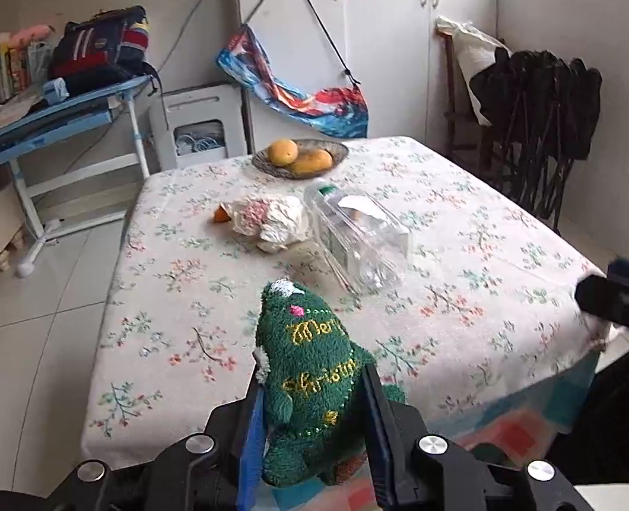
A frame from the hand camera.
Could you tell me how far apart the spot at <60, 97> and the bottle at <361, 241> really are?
43.9 in
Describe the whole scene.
A gripper holds a plush item with embroidered lettering in front of a table covered with a floral cloth. On the table are a plastic bottle, a crumpled bundle and a dish holding two yellowish fruits. Behind it are pale cupboards, a hanging patterned bag, a small blue table with a bag on top, and some dark folded items against the wall.
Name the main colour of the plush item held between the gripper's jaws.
The plush item is mainly dark green.
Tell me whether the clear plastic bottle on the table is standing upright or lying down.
The clear plastic bottle is lying on its side.
